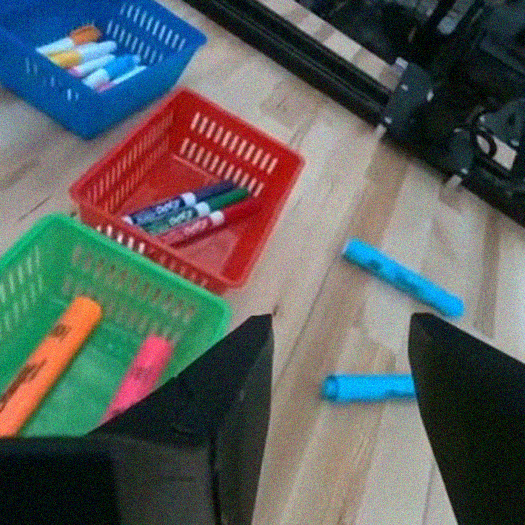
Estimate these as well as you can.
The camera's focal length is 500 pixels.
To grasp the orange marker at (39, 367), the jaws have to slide left.
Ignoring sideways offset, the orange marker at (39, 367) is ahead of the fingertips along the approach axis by 0.120 m.
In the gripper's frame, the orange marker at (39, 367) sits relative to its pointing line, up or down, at 0.085 m down.
